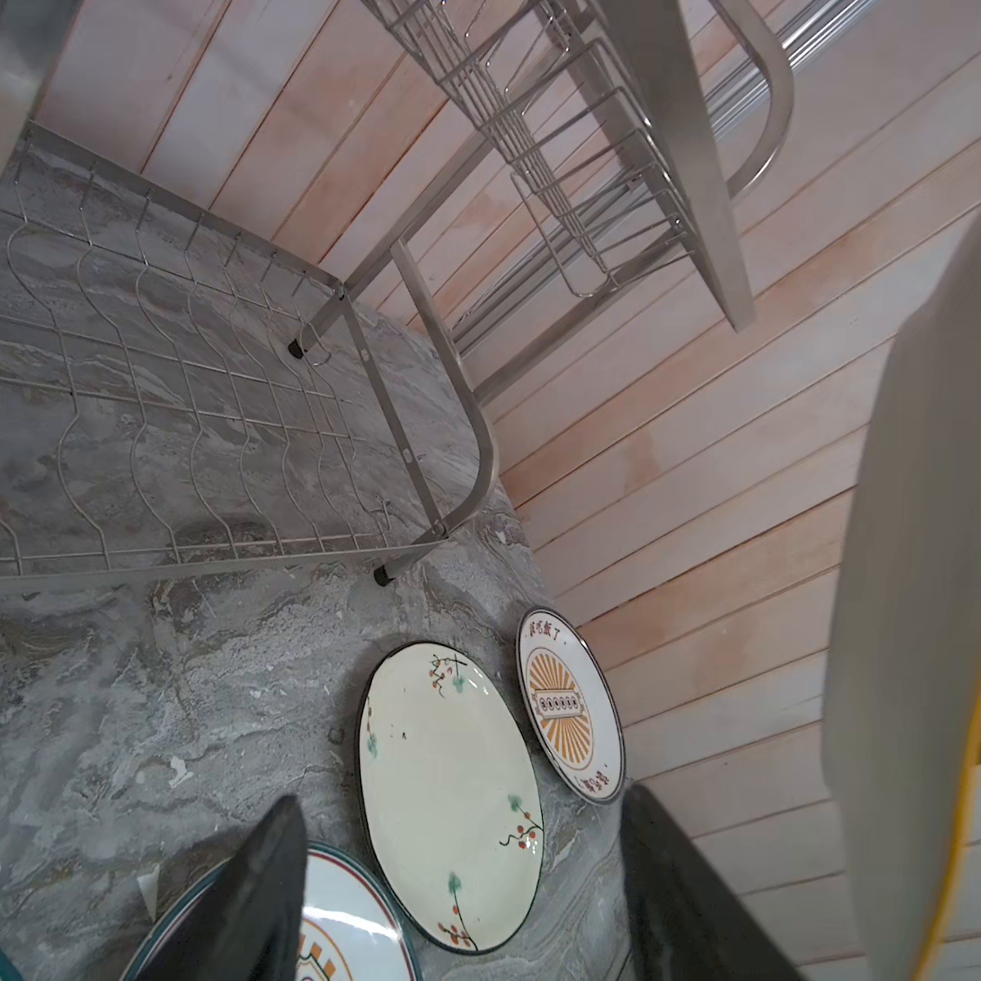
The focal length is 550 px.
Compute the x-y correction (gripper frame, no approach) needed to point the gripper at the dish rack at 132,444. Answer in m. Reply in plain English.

It's 0.207m left and 0.037m down.

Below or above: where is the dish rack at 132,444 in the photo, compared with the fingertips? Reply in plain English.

In the photo, the dish rack at 132,444 is above the fingertips.

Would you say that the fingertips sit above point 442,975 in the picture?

Yes.

